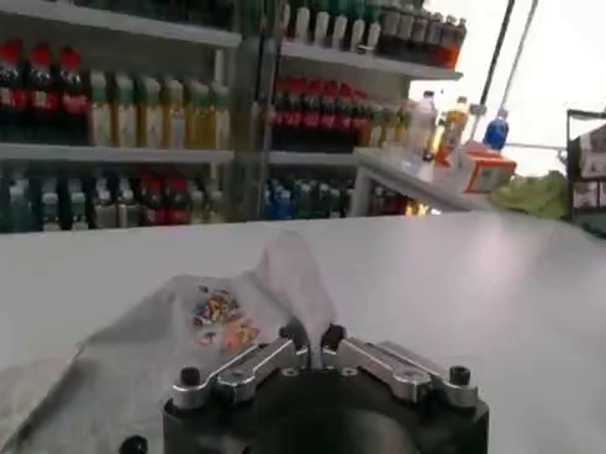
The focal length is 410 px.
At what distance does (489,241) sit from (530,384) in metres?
0.395

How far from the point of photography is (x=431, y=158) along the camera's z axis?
1.417 metres

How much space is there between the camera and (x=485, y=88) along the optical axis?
64.91 inches

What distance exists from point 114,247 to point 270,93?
0.858 m

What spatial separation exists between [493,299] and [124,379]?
447 millimetres

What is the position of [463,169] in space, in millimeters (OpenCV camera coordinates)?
(413, -148, 1067)

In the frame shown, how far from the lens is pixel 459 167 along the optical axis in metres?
1.080

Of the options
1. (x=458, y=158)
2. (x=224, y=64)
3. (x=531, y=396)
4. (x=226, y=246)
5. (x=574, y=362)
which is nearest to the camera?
(x=531, y=396)

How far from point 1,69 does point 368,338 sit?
3.755ft

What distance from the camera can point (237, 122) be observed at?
1.325 metres

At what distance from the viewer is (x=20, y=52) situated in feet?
3.629

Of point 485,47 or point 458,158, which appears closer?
point 458,158

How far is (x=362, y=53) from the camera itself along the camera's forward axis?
1.492m

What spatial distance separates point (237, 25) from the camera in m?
1.254

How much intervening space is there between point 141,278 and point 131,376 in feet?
0.532

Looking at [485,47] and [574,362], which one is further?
[485,47]

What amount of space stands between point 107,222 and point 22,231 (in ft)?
0.751

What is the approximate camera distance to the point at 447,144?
131.2 cm

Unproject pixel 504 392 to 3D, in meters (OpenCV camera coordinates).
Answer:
(0.179, 0.148, 0.367)

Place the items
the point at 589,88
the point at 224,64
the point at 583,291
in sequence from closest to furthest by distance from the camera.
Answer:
the point at 583,291 < the point at 224,64 < the point at 589,88

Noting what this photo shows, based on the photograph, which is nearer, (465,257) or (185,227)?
(185,227)

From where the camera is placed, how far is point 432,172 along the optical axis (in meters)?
1.237

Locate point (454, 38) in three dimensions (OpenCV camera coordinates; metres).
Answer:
(0.602, -0.748, 1.644)
